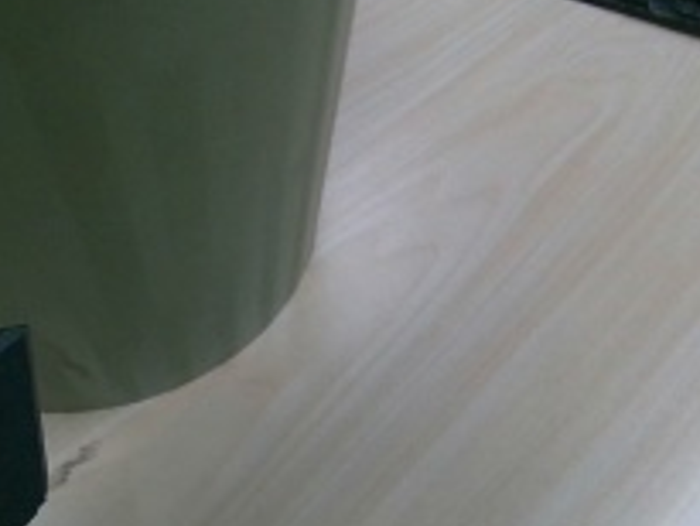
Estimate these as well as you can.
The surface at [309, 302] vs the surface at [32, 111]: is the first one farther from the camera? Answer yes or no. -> yes
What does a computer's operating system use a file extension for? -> To tell the file's type
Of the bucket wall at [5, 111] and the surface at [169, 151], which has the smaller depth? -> Should be the bucket wall at [5, 111].
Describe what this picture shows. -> A close view of the lower part of a green, rounded container standing on a pale wood-grain surface, with dark objects partly visible at the left edge and top right corner.
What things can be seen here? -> A rounded container, a wood-grain surface, dark objects at the edges
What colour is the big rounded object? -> It is a dull, dark green.
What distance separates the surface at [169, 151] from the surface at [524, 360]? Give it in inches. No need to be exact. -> Close to 6 inches.
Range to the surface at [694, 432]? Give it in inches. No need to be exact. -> 9 inches, roughly.
